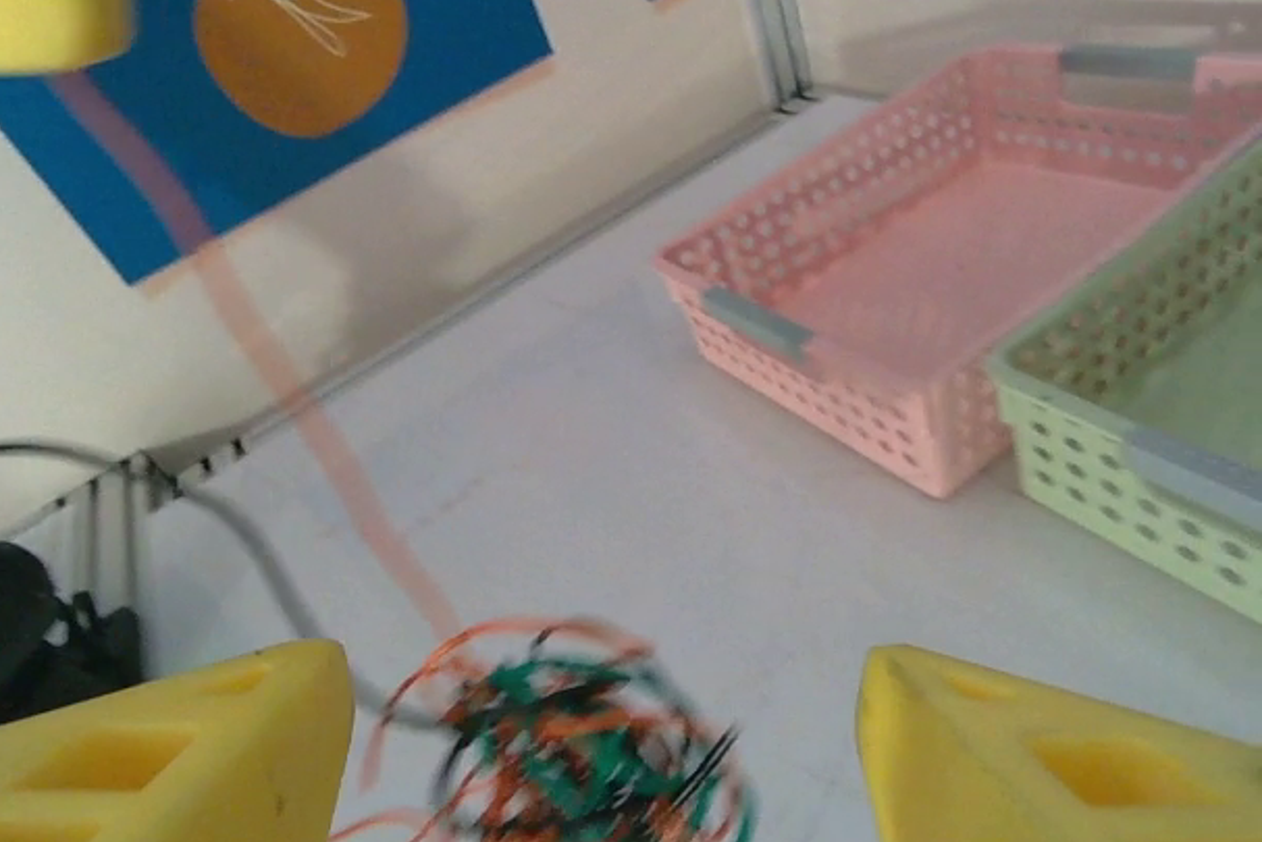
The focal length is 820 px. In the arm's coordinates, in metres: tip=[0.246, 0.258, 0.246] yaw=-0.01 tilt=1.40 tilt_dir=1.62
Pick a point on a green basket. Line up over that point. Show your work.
Green basket: at (1129, 387)
Going straight down, the gripper lands: below the image
Error right in the image ≈ 0.186 m
Error up in the image ≈ 0.252 m
Image right, in the arm's axes = (cos(yaw), sin(yaw)) = (cos(-0.01), sin(-0.01)) = (1.000, -0.010)
Image up, in the arm's axes = (-sin(yaw), cos(yaw)) = (0.010, 1.000)
Move = error right × image right + error up × image up = 0.186 × (1.000, -0.010) + 0.252 × (0.010, 1.000) = (0.189, 0.250) m
Goal = tip + move = (0.246, 0.258) + (0.189, 0.250) = (0.435, 0.508) m
Length of the move = √(0.189² + 0.250²) = 0.313 m
Already lined up (within 0.02 m)? 0.313 ≥ 0.02, so no
